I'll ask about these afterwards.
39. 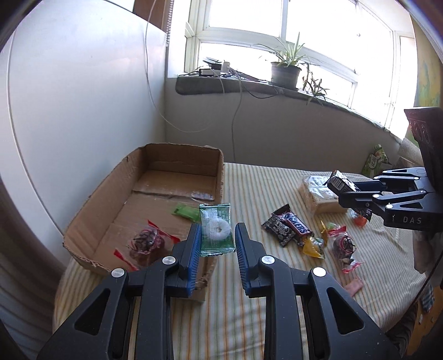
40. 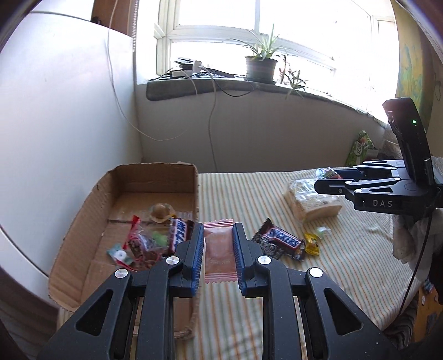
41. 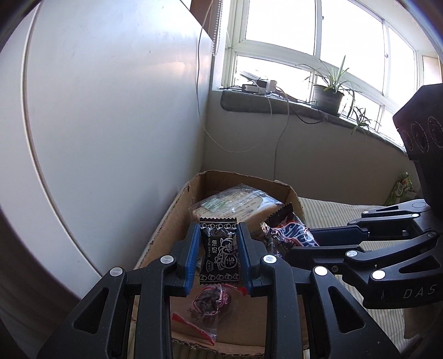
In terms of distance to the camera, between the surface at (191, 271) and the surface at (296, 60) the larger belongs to the surface at (296, 60).
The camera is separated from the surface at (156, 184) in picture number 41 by 11.3 in.
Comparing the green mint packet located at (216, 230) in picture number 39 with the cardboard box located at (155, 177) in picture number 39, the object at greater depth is the cardboard box.
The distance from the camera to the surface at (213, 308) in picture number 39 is 5.9 in.
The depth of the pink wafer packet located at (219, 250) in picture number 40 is 4.3 in.
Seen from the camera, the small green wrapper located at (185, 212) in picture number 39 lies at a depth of 10.1 in.
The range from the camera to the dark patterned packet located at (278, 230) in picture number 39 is 9.4 in.
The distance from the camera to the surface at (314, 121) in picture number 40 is 27.3 in.
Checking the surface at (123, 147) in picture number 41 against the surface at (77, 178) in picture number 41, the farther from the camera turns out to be the surface at (123, 147) in picture number 41.
